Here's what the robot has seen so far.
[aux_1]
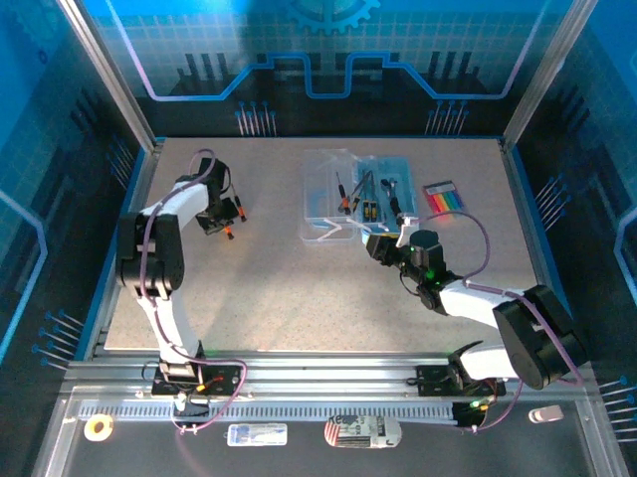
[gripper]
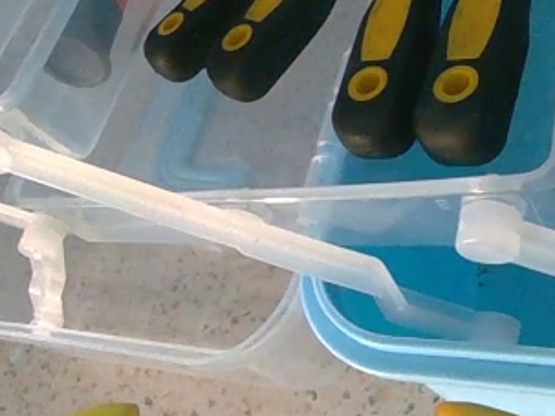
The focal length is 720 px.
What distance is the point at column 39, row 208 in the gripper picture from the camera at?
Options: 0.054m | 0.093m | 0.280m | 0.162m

0.162m

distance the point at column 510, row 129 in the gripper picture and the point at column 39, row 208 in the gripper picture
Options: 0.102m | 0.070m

0.102m

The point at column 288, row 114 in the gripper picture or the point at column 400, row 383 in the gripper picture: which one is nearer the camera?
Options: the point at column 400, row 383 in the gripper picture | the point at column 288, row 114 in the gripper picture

the point at column 400, row 383 in the gripper picture

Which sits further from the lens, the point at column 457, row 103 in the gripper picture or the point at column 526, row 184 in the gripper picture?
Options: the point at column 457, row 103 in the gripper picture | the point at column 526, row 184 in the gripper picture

the point at column 457, row 103 in the gripper picture

